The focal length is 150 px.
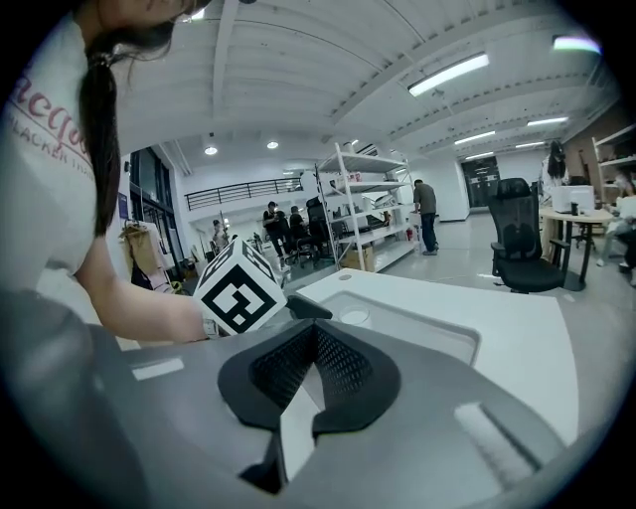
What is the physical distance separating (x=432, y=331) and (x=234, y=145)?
19.537 ft

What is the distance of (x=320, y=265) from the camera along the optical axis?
195.1cm

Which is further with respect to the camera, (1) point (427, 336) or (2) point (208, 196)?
(2) point (208, 196)

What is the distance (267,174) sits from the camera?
217.48 inches

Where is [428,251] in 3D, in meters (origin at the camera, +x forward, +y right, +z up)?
(1.852, 1.570, 0.007)

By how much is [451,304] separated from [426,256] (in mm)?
2112

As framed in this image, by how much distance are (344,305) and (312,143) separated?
6473 millimetres

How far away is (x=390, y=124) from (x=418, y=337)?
3115 mm

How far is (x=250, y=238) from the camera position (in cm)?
555.5

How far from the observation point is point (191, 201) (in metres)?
4.23

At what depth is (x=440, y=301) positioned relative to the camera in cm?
23.3

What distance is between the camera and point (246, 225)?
542.8cm

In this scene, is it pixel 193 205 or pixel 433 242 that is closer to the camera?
pixel 433 242

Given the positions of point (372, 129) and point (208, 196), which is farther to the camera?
point (208, 196)

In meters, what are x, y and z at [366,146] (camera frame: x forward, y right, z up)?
(4.621, 1.723, 3.775)

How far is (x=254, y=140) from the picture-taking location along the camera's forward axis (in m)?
4.05

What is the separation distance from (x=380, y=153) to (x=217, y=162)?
547.9 cm

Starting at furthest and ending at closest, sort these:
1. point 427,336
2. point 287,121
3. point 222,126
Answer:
point 287,121 > point 222,126 > point 427,336

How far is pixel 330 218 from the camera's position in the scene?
1793mm

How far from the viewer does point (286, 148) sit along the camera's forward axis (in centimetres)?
505.5

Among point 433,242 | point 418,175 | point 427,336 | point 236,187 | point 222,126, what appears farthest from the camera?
point 236,187

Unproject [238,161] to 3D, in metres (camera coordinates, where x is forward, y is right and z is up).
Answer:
(4.879, -3.052, 3.467)

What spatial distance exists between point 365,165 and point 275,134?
159.75 inches
